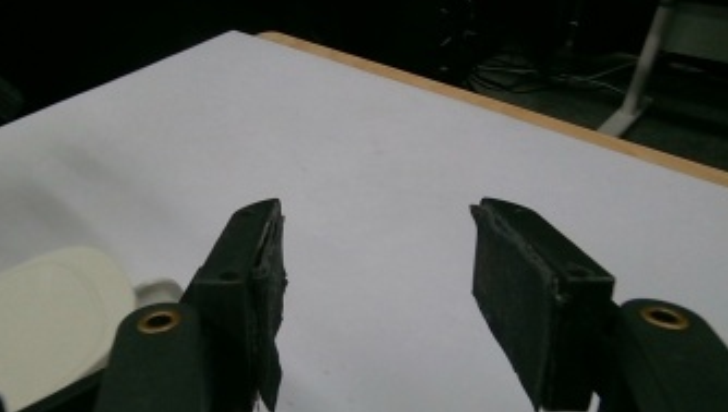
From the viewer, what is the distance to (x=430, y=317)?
304 millimetres

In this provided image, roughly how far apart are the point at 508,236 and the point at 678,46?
64.93 inches

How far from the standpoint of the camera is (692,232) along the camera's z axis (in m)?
0.357

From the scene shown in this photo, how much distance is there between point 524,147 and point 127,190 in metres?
0.360

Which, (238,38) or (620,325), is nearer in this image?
(620,325)

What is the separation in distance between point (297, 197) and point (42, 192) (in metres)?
0.231

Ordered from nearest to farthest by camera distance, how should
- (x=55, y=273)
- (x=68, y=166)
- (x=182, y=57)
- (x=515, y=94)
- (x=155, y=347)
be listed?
(x=155, y=347) < (x=55, y=273) < (x=68, y=166) < (x=182, y=57) < (x=515, y=94)

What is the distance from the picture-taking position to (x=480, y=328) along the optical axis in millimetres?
298

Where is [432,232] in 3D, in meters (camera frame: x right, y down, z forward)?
(0.051, 0.020, 0.362)

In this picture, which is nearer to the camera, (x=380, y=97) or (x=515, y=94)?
(x=380, y=97)

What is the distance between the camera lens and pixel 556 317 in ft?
0.234

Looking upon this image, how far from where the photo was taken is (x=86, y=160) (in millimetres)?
442

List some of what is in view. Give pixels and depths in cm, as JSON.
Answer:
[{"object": "white lid", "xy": [9, 319], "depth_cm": 18.2}]

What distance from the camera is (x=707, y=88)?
1.781 meters

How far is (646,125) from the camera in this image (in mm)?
1606

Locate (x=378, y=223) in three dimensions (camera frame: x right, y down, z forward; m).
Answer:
(0.011, 0.013, 0.371)

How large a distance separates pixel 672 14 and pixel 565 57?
576 millimetres

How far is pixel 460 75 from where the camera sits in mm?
1873
